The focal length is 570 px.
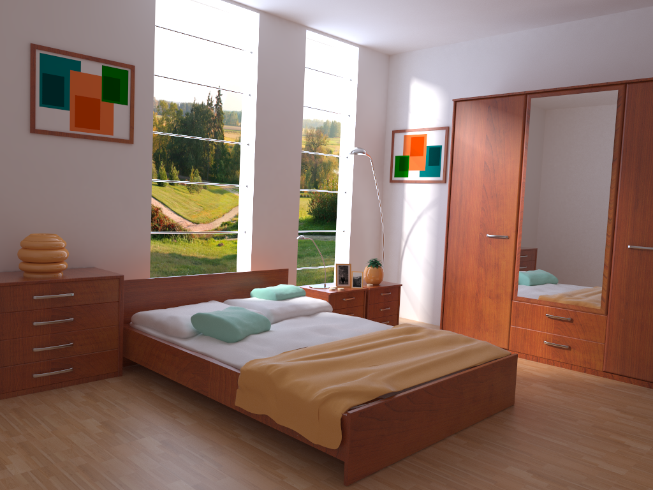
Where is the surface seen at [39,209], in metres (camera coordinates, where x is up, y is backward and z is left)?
(0.21, -3.41, 1.73)

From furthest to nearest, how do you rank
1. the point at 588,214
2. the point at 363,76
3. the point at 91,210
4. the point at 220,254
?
the point at 220,254, the point at 363,76, the point at 588,214, the point at 91,210

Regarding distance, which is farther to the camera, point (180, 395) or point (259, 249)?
point (259, 249)

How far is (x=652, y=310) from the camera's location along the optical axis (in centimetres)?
364

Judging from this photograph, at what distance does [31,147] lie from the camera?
335 cm

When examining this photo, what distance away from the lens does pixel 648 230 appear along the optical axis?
365 cm

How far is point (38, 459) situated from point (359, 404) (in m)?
1.34

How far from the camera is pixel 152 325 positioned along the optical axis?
3403 millimetres

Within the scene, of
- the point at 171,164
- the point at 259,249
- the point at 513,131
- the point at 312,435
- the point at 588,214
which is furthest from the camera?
the point at 171,164

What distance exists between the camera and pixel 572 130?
3.96 m

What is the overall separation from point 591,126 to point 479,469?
2.57m

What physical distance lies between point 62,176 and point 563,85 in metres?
3.72

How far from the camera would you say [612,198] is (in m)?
3.79

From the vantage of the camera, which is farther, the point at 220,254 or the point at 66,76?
the point at 220,254

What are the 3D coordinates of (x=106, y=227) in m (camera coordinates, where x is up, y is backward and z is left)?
(0.12, -3.72, 1.44)

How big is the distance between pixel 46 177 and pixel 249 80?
1.82 m

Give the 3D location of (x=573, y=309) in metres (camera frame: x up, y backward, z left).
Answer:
(-0.45, -3.99, -1.74)

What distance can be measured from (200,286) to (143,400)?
108cm

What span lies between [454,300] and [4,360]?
3227 millimetres

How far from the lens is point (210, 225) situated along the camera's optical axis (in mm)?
6634

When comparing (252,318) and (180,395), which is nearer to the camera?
(180,395)

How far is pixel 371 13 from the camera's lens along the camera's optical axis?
4.41 metres

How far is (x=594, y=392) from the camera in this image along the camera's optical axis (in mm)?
3525
